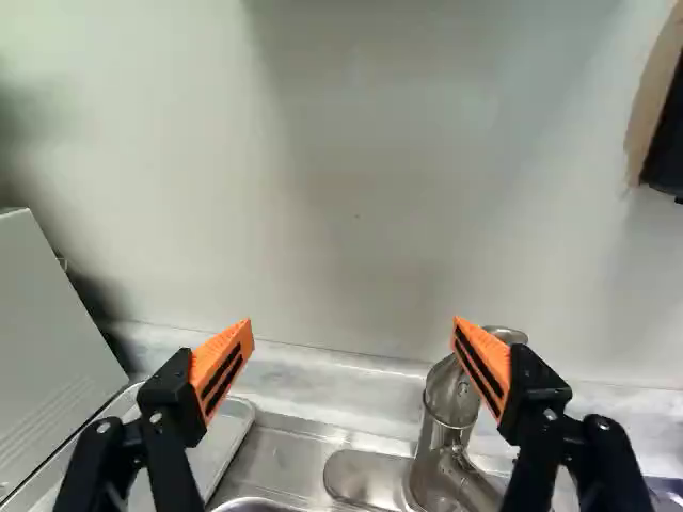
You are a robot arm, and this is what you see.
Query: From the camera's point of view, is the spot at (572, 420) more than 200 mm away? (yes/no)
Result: No
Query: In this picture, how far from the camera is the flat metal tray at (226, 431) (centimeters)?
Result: That's 37.0 cm.
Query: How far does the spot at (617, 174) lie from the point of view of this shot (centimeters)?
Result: Estimated at 21.2 cm.
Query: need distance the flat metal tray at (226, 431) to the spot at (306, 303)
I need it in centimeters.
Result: Looks like 22.7 cm.
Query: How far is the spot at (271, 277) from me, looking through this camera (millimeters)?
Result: The camera is 339 mm from the spot at (271, 277).
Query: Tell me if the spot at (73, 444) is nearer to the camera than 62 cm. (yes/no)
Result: Yes
